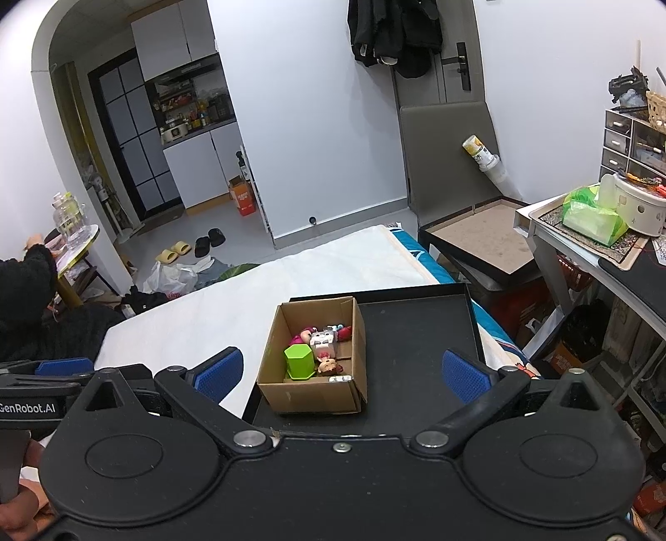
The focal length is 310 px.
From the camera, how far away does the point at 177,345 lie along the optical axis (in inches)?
28.47

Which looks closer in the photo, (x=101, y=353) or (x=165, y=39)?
(x=101, y=353)

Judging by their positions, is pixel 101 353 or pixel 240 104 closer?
pixel 101 353

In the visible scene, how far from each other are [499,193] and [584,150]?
41.8cm

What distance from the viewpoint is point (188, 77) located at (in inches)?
94.53

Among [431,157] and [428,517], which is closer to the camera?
[428,517]

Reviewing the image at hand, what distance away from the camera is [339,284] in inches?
31.66

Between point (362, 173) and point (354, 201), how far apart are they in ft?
0.634

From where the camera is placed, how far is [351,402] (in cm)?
46.2

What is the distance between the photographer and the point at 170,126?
237.4 centimetres

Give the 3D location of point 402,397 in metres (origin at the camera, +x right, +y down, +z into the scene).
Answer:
(0.105, 0.215, 0.504)

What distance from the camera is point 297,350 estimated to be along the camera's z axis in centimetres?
56.5

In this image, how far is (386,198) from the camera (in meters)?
2.019

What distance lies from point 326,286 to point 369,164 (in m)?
1.282

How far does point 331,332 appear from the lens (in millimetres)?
606

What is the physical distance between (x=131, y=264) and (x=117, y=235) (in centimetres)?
108.3

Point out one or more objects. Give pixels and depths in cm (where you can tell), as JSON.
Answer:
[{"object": "green block", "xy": [298, 361], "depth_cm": 54.5}, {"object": "box", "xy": [310, 395], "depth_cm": 45.8}, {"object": "tray", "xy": [416, 337], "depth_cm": 60.6}, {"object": "cluttered desk", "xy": [642, 283]}]

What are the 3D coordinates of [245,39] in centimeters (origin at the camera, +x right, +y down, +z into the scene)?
(-50.8, -123.1, 122.8)
